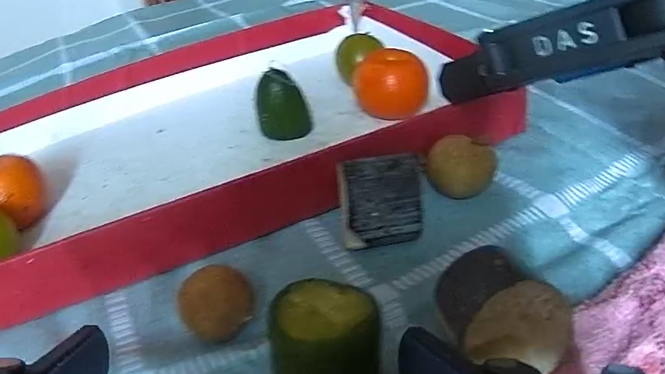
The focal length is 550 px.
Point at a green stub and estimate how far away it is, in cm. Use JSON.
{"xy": [283, 117], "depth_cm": 29.4}
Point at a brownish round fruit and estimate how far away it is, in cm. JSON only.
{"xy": [218, 294], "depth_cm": 18.3}
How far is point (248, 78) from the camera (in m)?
0.385
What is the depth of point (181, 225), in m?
0.214
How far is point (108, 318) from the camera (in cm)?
20.9
